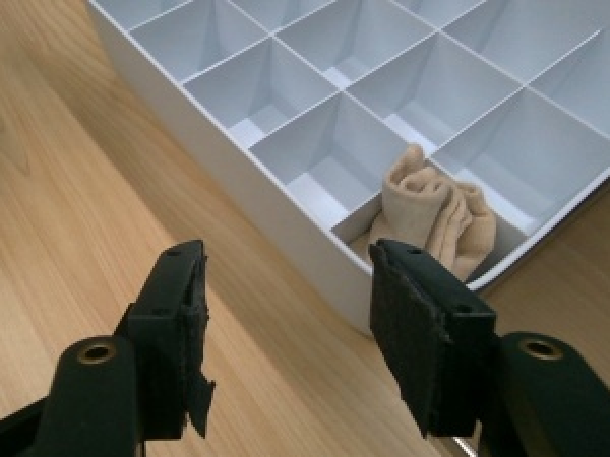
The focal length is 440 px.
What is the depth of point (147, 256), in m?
0.265
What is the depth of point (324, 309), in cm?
24.5
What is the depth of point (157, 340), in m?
0.070
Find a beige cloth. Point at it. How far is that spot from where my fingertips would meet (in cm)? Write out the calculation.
Where the fingertips would meet: at (286, 277), depth ~ 11.2 cm
Beige cloth: at (436, 216), depth ~ 19.5 cm
Forward = object depth - fingertip depth = 19.5 - 11.2 = 8.3 cm
Right of the fingertips ~ 7.3 cm
Down from the fingertips ~ -2.1 cm
Distance = sqrt(forward**2 + right**2 + down**2) = sqrt(8.3**2 + 7.3**2 + (-2.1)**2) = 11.3 cm
